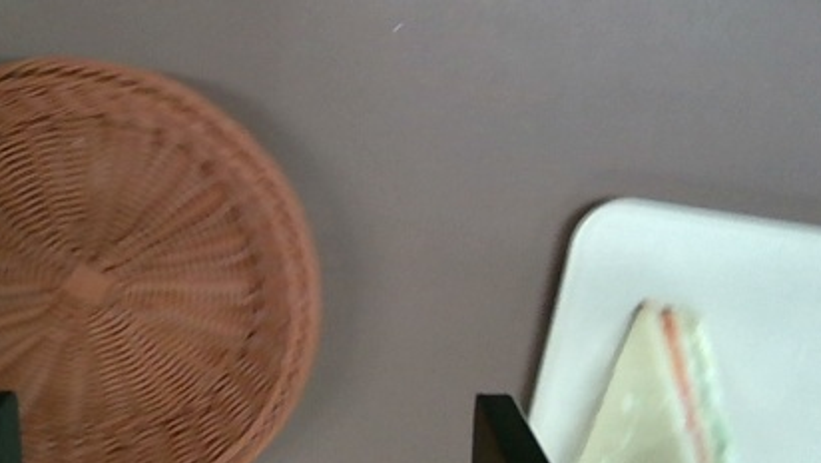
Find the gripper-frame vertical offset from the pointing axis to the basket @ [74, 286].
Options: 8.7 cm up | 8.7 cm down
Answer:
8.7 cm down
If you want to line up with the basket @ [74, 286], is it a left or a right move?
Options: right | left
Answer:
left
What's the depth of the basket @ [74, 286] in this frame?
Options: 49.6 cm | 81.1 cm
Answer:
49.6 cm
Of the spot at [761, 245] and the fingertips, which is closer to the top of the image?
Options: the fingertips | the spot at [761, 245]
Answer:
the spot at [761, 245]
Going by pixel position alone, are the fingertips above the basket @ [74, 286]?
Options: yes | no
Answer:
no
